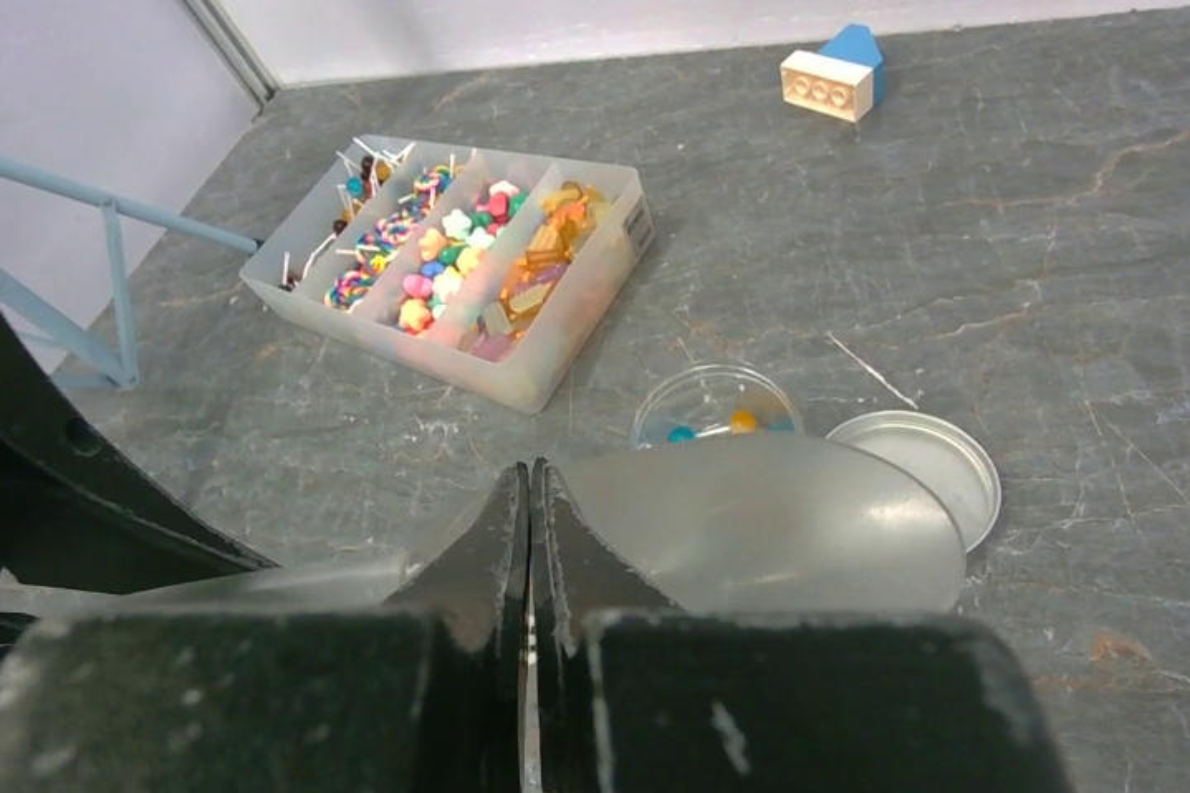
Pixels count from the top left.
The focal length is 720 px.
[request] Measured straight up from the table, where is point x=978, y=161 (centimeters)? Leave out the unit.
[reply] 0
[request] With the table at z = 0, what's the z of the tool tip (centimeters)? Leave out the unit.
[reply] 24
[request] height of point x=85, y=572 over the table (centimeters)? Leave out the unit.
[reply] 24
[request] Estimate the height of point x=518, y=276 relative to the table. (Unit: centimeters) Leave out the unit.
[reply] 3
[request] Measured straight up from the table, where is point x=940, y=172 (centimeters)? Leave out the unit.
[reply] 0
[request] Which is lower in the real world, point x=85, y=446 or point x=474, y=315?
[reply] point x=474, y=315
